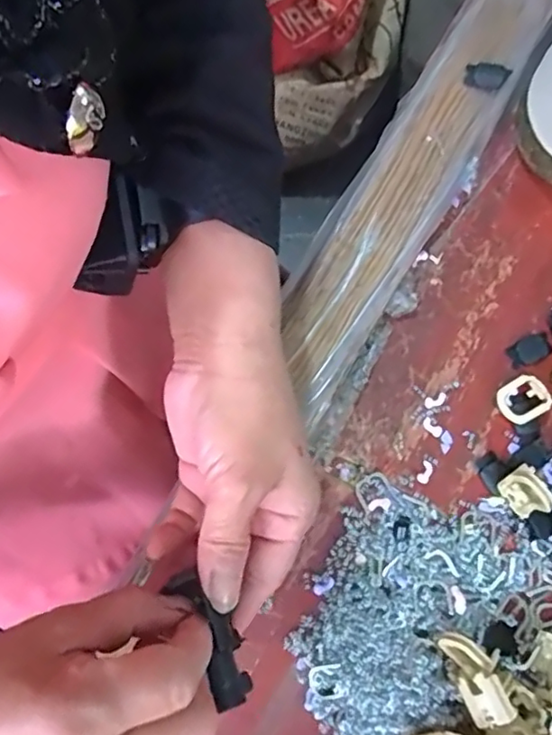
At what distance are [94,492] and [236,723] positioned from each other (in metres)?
0.156

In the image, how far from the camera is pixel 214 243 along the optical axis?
24.5 centimetres

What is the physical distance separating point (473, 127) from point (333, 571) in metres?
0.243

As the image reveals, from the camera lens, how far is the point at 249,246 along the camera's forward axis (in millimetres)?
247

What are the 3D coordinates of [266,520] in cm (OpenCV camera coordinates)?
(-0.4, 6.3, 24.9)

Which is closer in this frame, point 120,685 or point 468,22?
point 120,685

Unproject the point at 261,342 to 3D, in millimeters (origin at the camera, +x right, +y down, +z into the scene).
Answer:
(-6, -10, 241)

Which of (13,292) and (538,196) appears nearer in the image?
(13,292)

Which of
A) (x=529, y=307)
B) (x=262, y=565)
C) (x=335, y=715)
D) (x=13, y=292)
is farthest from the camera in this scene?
(x=529, y=307)

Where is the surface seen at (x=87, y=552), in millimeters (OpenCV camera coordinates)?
(-126, 123, 402)

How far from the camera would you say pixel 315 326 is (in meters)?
0.311

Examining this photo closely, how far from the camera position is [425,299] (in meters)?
0.328

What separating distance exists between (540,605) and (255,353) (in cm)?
19.9

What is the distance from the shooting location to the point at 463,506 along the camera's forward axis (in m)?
0.311

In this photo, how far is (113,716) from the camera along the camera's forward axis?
0.191 m

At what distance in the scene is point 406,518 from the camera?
307 millimetres

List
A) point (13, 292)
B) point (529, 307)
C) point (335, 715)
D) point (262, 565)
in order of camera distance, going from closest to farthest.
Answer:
point (13, 292) < point (262, 565) < point (335, 715) < point (529, 307)

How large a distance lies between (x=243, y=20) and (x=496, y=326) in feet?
0.648

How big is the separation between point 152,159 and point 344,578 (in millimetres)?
217

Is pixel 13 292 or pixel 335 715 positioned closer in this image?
pixel 13 292

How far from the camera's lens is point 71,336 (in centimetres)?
28.2

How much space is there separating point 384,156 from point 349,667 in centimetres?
26.3

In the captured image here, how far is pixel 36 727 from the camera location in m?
0.186
